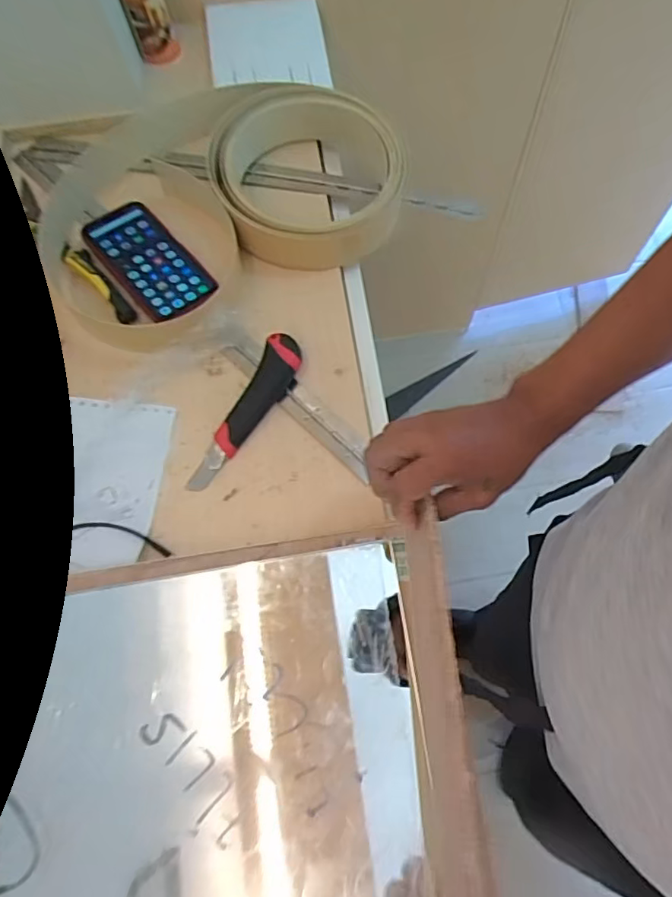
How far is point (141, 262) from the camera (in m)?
0.614
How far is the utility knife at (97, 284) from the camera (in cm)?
60.4
